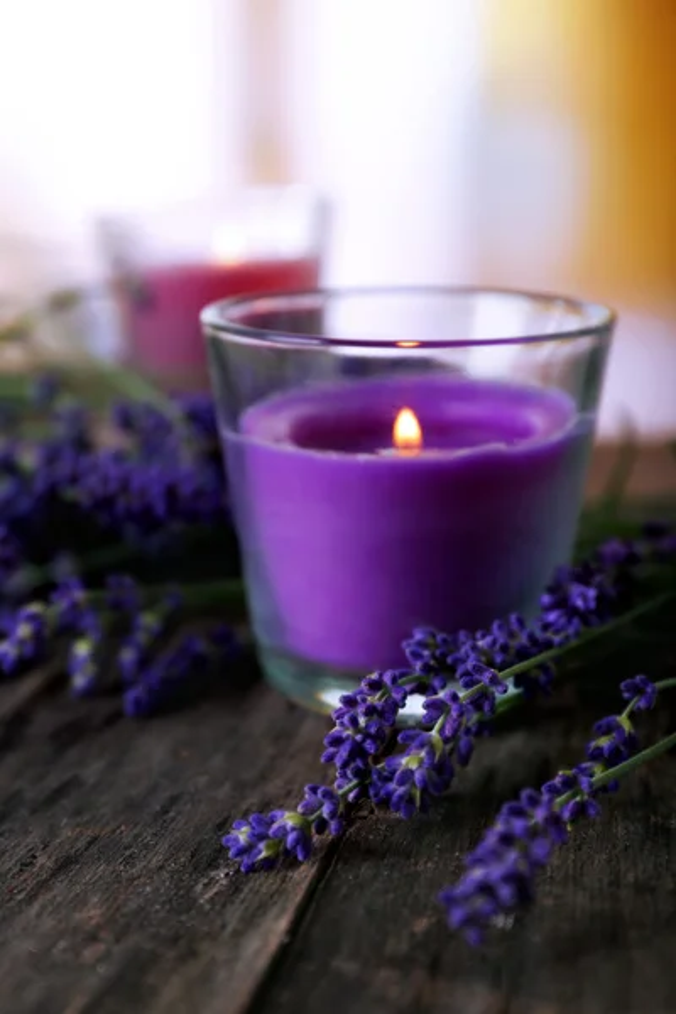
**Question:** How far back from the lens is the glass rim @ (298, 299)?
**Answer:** Around 47.5 centimetres.

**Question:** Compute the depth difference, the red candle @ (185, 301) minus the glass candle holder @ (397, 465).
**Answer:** Around 20.5 centimetres.

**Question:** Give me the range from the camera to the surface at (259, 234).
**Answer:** Around 65.6 centimetres.

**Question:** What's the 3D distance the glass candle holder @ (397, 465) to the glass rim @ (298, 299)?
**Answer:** Around 7.7 centimetres.

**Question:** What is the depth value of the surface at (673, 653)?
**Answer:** Around 44.9 centimetres.

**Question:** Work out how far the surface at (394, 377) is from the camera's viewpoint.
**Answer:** Around 44.0 centimetres.

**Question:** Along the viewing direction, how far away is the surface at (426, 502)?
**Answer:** Around 41.7 centimetres.

